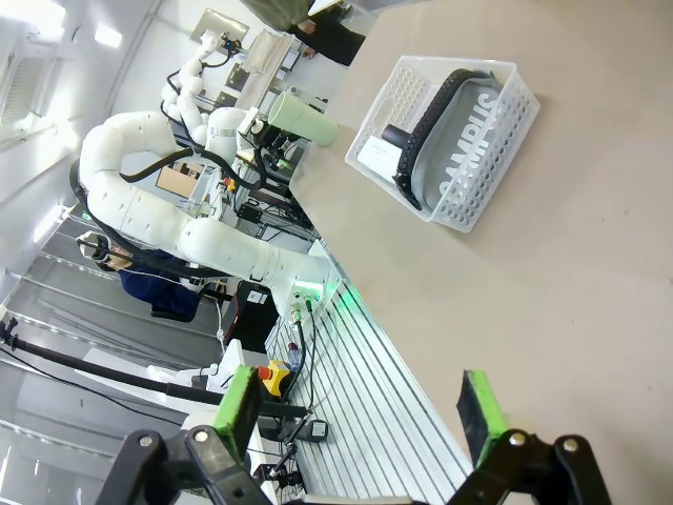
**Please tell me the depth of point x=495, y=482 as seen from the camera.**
7.6 centimetres

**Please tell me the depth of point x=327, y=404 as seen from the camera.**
83.6 centimetres

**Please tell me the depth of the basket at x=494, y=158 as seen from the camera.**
41.9 centimetres

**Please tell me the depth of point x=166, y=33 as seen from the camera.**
393.6 centimetres

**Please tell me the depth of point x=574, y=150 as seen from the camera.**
34.9 centimetres

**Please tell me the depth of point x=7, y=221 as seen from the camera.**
229.0 centimetres

